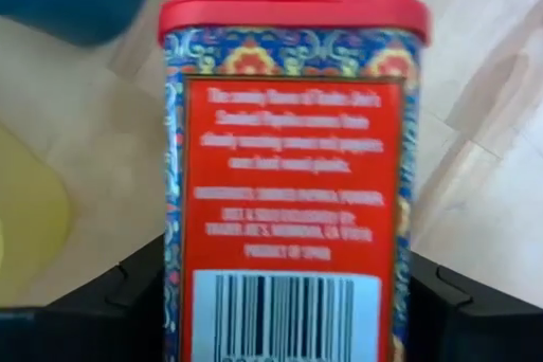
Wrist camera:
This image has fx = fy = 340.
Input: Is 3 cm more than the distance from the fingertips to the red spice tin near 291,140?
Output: No
